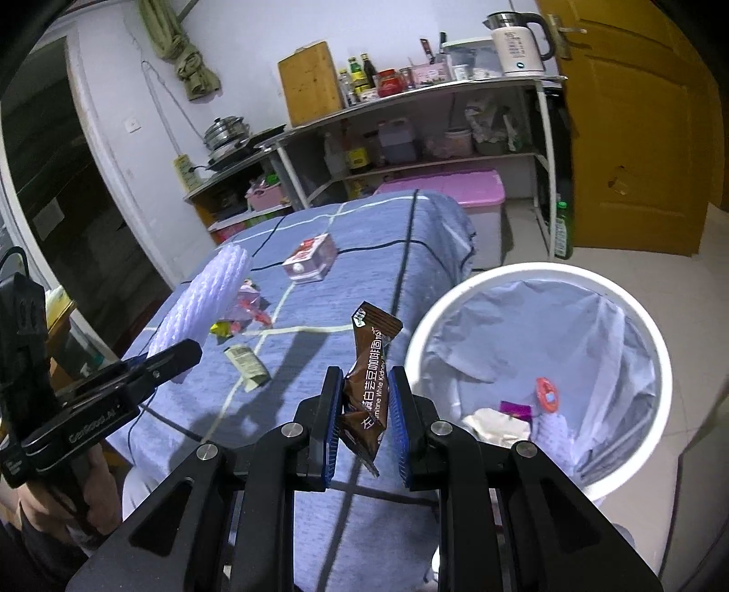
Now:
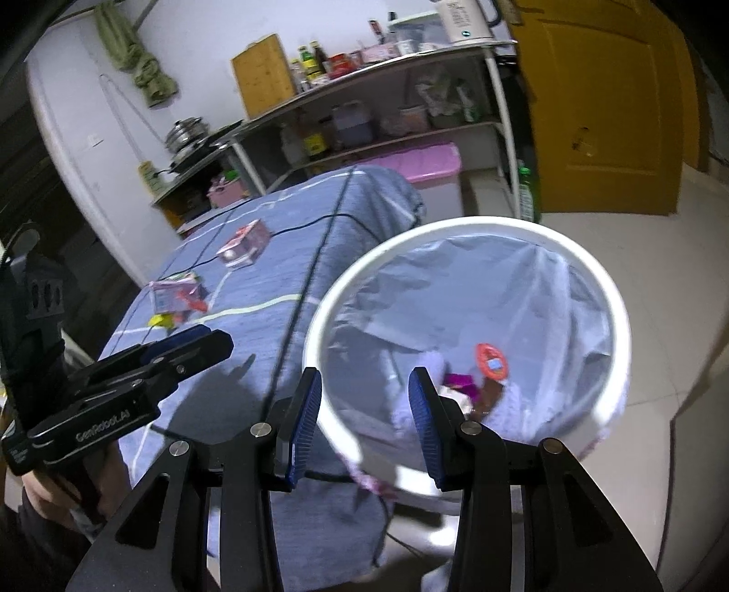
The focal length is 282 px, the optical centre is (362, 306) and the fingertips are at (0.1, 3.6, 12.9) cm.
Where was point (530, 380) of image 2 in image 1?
[576, 413]
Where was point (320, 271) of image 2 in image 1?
[404, 299]
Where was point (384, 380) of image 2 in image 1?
[449, 407]
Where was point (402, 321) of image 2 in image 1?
[472, 352]
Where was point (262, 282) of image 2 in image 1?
[339, 302]
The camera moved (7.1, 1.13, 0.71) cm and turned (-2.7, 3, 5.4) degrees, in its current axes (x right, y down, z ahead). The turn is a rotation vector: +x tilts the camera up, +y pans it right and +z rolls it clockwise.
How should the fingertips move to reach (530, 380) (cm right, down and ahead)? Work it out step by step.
In image 1: (576, 413)
Lens distortion: too large to triangulate
Depth by eye: about 25.4 cm
Right of the camera: about 17.9 cm
Down from the camera: about 7.9 cm
From the fingertips = (right, down, depth) - fingertips = (17.9, 7.9, 25.4) - (0.1, 3.6, 12.9) = (17.8, 4.3, 12.5) cm
Between the fingers? no
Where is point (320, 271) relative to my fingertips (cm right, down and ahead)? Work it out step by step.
In image 1: (404, 299)
Lens distortion: small
Without the rotation = (404, 299) rotated by (2.7, -3, -5.4) degrees = (388, 283)
Shift in x = 388 - 320 = 68 px
Pixels from centre = 388 - 362 = 26 px
Depth = (focal length * move right - pixels from centre * move ahead) / shift = (282 * 7.1 - 26 * 0.71) / 68 = (2002.2 - 18.46) / 68 = 1983.74 / 68 = 29.2 cm
Right of the camera = (x - centre x) * depth / focal length = (320 - 362) * 29.2 / 282 = -4.3 cm
Down from the camera = (y - centre y) * depth / focal length = (271 - 306) * 29.2 / 282 = -3.6 cm
From the fingertips = (right, down, depth) - fingertips = (-4.3, -3.6, 29.2) - (0.1, 3.6, 12.9) = (-4.4, -7.2, 16.3) cm
Between the fingers? no
